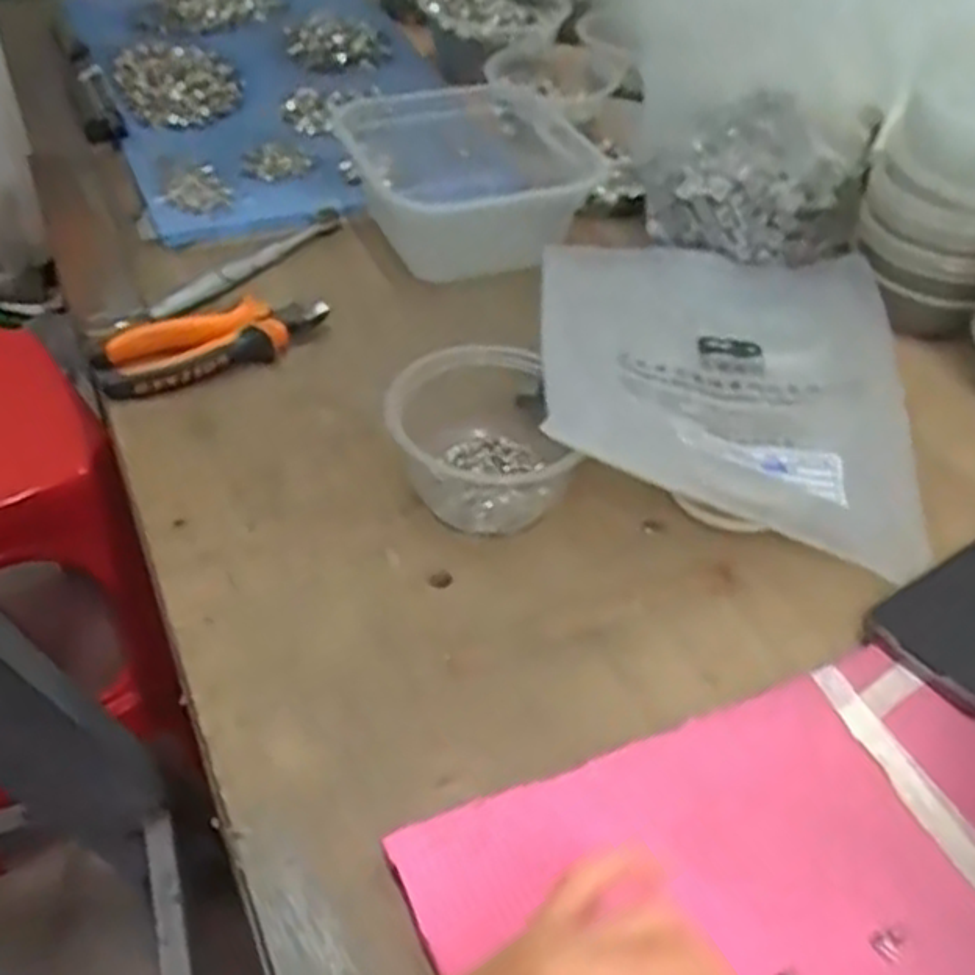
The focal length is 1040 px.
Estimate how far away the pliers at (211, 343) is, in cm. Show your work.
Edges: (93, 374), (330, 309)
True size across the view ~ 16.0 cm
Apparent size = sqrt((330 - 93)**2 + (374 - 309)**2) = 246 px
Distance = focal length * true size / apparent size = 1040 * 16.0 / 246 = 67.6 cm
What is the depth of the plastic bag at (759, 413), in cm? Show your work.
Edges: (542, 426), (909, 423)
True size across the view ~ 22.9 cm
Apparent size = sqrt((909 - 542)**2 + (426 - 423)**2) = 367 px
Distance = focal length * true size / apparent size = 1040 * 22.9 / 367 = 64.9 cm
